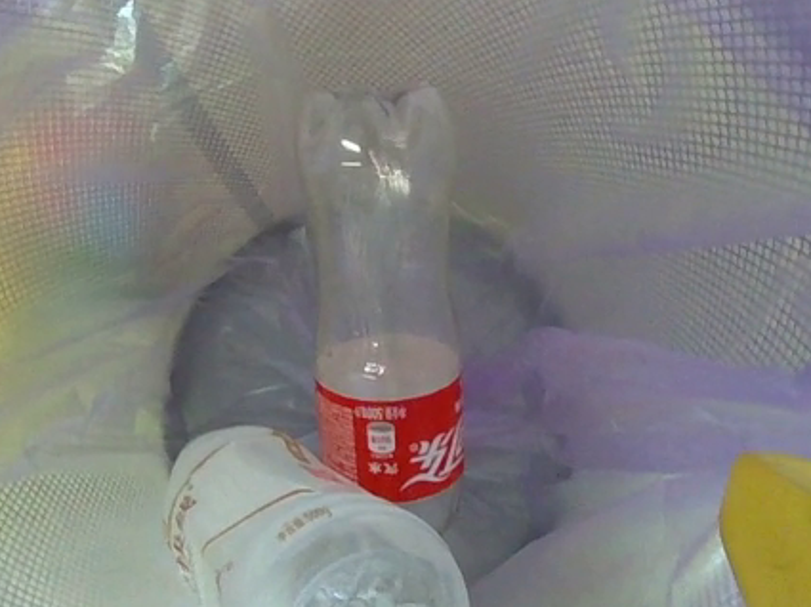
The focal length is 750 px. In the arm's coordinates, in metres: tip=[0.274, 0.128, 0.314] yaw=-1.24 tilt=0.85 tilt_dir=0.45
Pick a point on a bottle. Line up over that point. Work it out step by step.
Bottle: at (306, 569)
Spot straight below the gripper: (415, 513)
Error right in the image ≈ -0.030 m
Error up in the image ≈ -0.014 m
Image right, in the arm's axes = (cos(yaw), sin(yaw)) = (cos(-1.24), sin(-1.24)) = (0.325, -0.946)
Image up, in the arm's axes = (-sin(yaw), cos(yaw)) = (0.946, 0.325)
Move = error right × image right + error up × image up = -0.030 × (0.325, -0.946) + (-0.014) × (0.946, 0.325) = (-0.023, 0.024) m
New position = tip + move = (0.274, 0.128) + (-0.023, 0.024) = (0.251, 0.152) m
Length of the move = √((-0.023)² + 0.024²) = 0.033 m
Already lined up (within 0.02 m)? 0.033 ≥ 0.02, so no
